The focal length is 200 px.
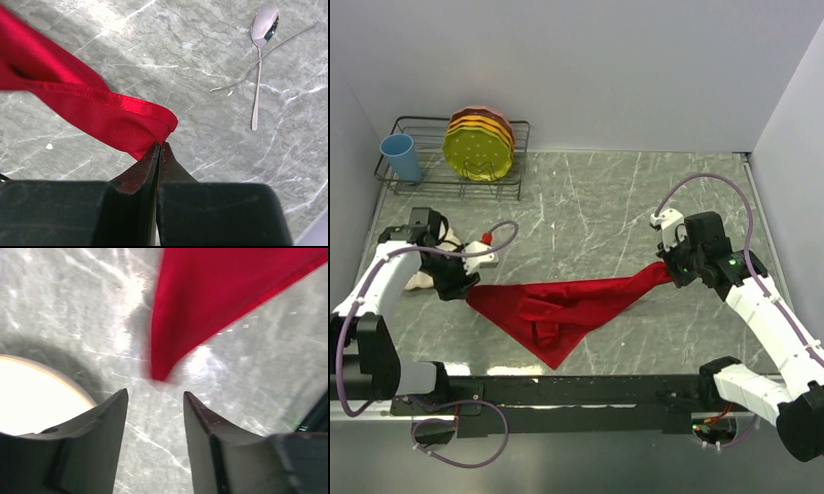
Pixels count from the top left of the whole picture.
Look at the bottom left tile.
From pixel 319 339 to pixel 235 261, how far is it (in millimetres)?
116

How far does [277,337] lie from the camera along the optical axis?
0.197 metres

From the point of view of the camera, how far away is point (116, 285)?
0.183 metres

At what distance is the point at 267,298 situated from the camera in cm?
18.3

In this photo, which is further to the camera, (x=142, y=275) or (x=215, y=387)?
(x=215, y=387)

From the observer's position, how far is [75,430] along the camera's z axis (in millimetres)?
77

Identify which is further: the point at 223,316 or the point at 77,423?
the point at 223,316

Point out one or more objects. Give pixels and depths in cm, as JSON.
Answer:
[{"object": "rounded cream plate", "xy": [30, 396], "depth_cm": 21.5}]

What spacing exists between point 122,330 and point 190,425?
124 mm

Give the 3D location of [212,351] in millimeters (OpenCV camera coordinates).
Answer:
(51, -21, 206)

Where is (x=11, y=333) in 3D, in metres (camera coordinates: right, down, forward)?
(-0.158, -0.040, 0.205)

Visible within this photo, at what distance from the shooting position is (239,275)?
6.91 inches

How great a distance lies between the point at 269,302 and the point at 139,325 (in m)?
0.125

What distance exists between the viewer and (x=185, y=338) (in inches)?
7.95

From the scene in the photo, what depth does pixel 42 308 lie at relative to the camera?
19.3cm

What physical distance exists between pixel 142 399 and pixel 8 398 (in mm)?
145

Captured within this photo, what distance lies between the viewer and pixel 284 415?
237mm
